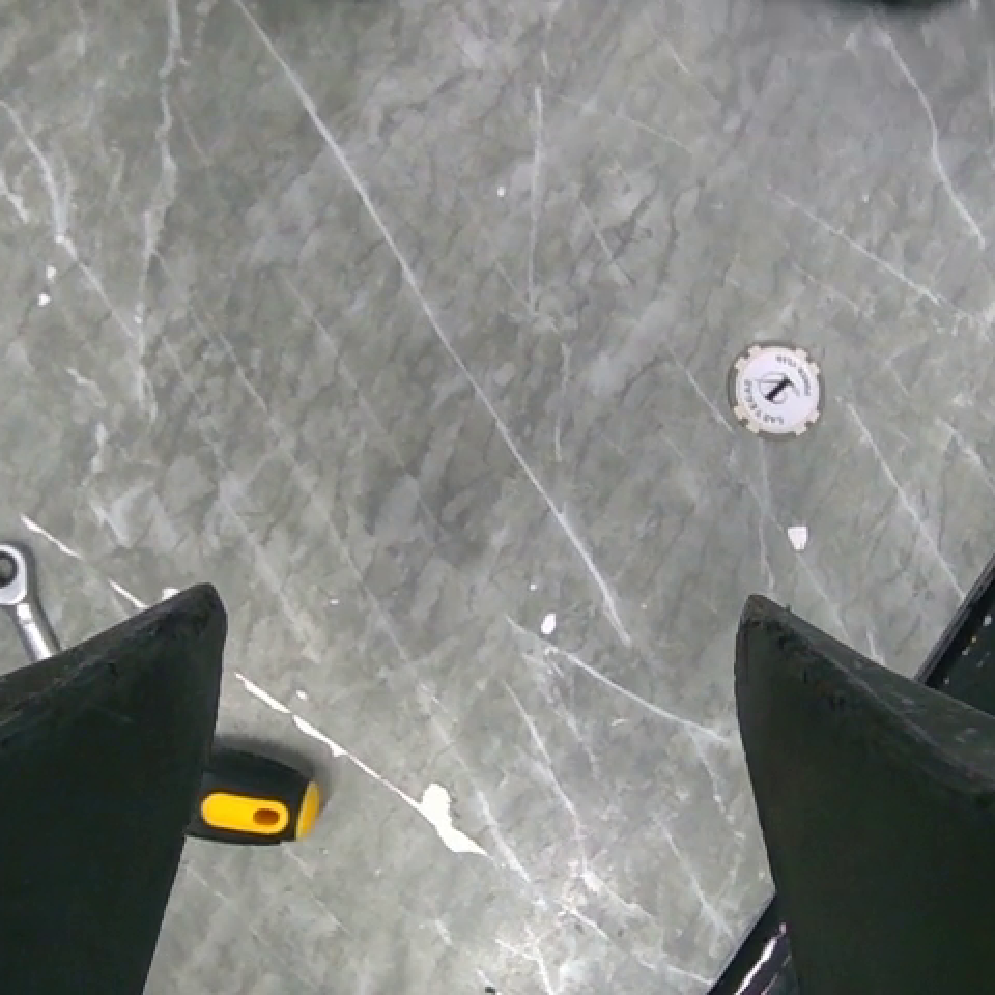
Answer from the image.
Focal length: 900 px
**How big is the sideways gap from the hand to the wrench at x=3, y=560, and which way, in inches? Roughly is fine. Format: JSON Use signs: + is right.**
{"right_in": -7}

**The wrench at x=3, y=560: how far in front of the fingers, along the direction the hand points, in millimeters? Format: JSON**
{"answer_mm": 107}

